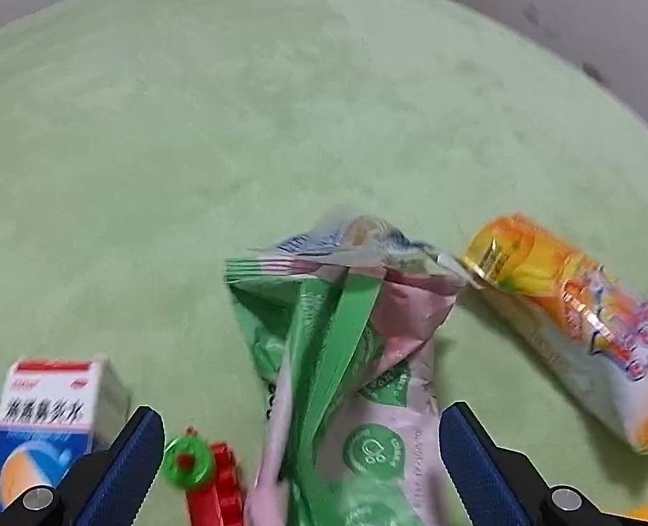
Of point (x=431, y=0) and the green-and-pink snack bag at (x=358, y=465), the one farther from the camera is point (x=431, y=0).
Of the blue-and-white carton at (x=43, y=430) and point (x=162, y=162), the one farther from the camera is point (x=162, y=162).
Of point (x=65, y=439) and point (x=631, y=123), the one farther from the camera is point (x=631, y=123).
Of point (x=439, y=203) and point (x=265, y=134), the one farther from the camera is point (x=265, y=134).
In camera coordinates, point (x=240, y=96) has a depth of 38cm.
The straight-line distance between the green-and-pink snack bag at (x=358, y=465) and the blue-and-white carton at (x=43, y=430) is 13cm.
